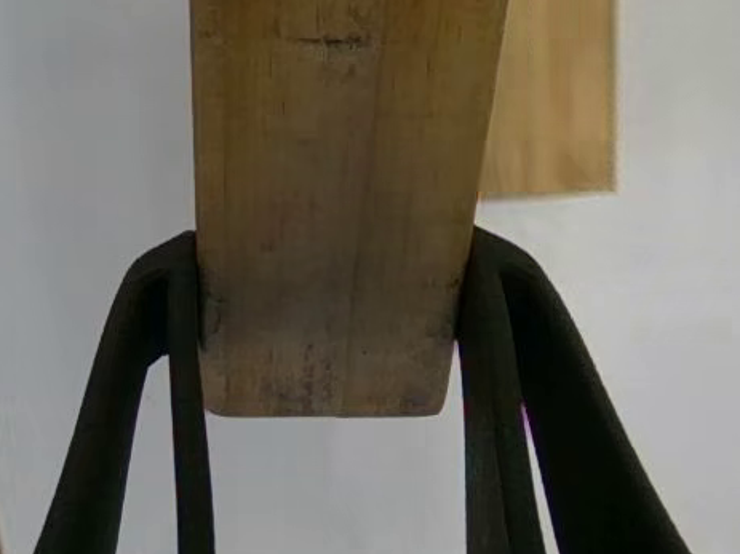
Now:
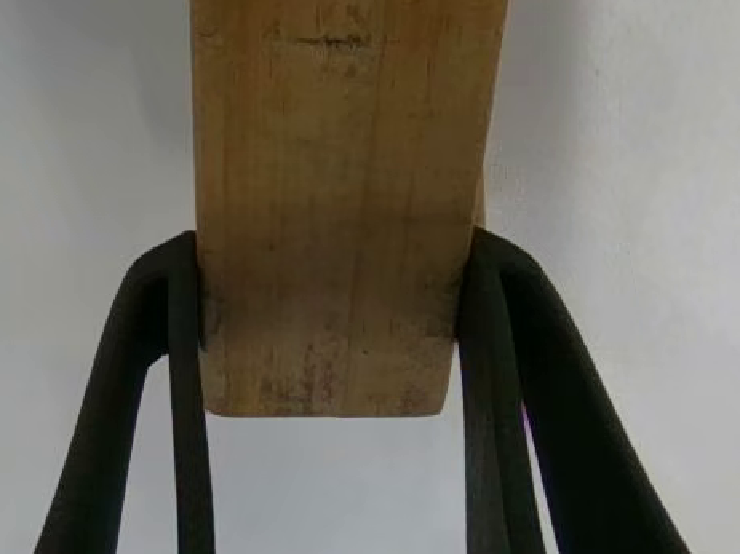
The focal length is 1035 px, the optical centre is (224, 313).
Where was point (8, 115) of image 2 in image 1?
hidden
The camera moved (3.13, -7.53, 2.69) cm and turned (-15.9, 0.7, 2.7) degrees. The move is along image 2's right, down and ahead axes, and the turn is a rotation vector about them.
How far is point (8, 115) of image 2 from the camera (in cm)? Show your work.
In image 1: hidden, so can't triangulate
Depth ≈ 18.0 cm
